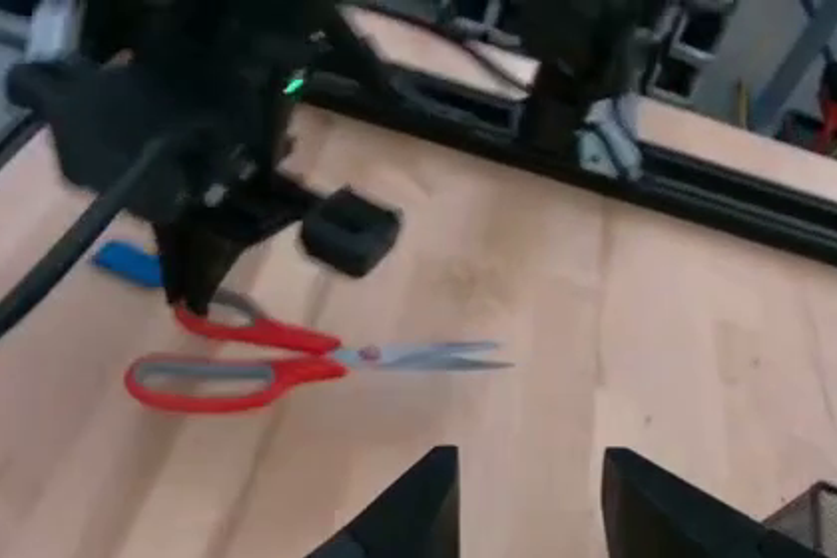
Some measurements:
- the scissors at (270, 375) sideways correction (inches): left: 4.9
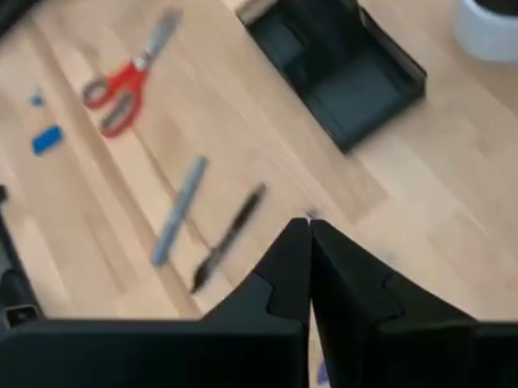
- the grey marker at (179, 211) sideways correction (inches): left: 4.4
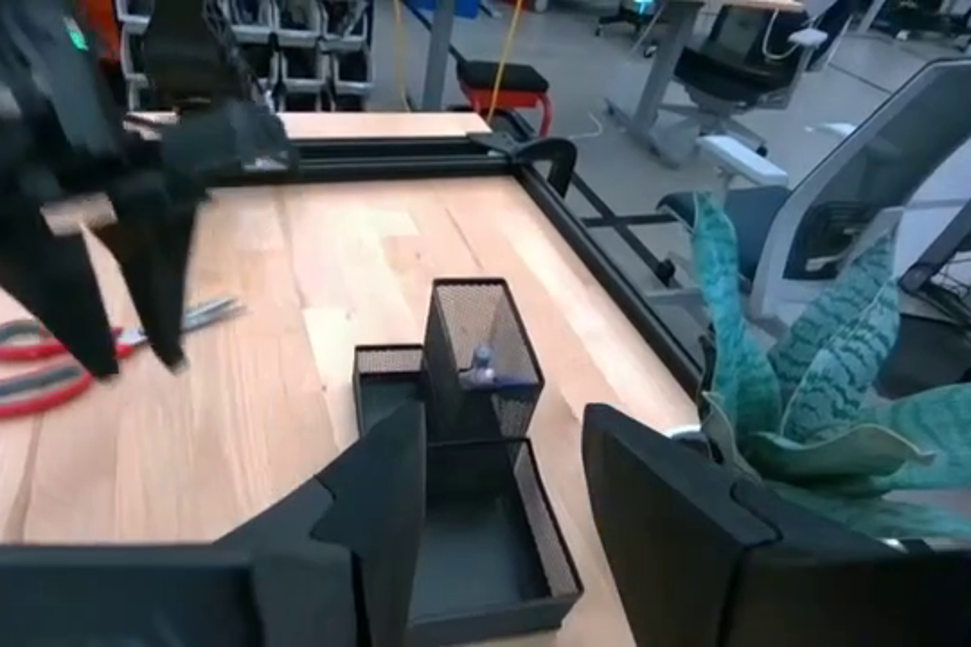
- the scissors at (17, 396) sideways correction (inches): left: 12.0
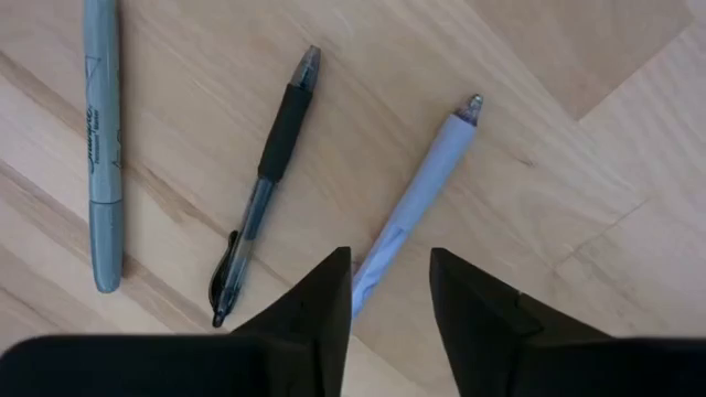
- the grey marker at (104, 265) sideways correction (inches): left: 5.2
